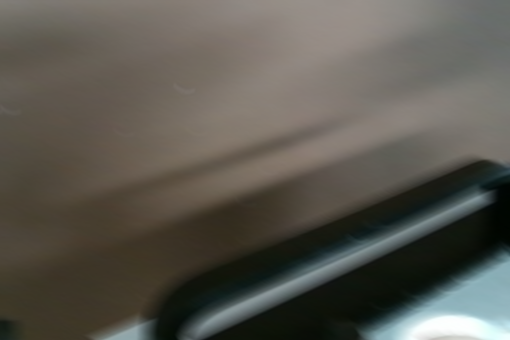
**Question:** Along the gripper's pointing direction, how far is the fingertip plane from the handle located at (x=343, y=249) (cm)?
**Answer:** 3.1 cm.

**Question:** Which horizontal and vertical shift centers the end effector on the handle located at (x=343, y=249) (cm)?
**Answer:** Right 5.9 cm, then up 1.7 cm.

